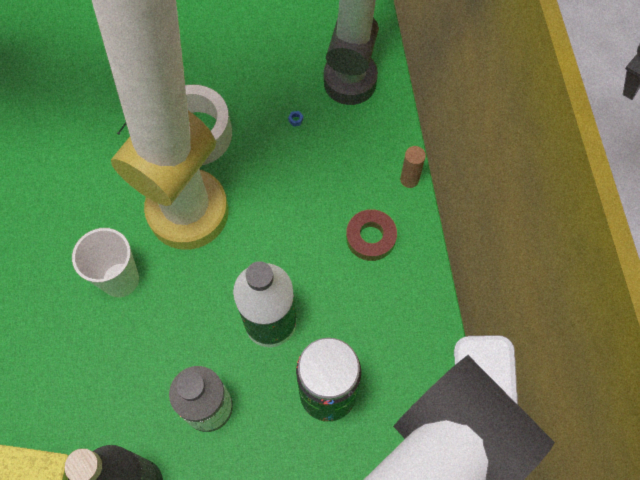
Can you tell how far the bottle near [201, 399] is from the camera?
[1] 282.8 inches
[2] 66.6 inches
[3] 137.3 inches
[4] 32.3 inches
[4] 32.3 inches
The jar near [328, 379] is how far from the camera?
[1] 74.4 inches
[2] 31.4 inches
[3] 48.3 inches
[2] 31.4 inches
Please tell me the depth of the cylinder near [412, 166] as seen from the camera.
[1] 20.7 inches
[2] 73.8 inches
[3] 39.1 inches
[3] 39.1 inches
closer one? point [305, 383] / point [338, 177]
[1] point [305, 383]
[2] point [338, 177]
[1] point [305, 383]
What is the depth value of point [582, 7]?
[1] 76.6 inches
[2] 22.4 inches
[3] 41.4 inches
[1] 76.6 inches
the depth at point [360, 343]?
[1] 77.0 inches
[2] 38.1 inches
[2] 38.1 inches
Identify the one closer to the camera: point [322, 69] or point [116, 397].
[1] point [116, 397]
[2] point [322, 69]
[1] point [116, 397]
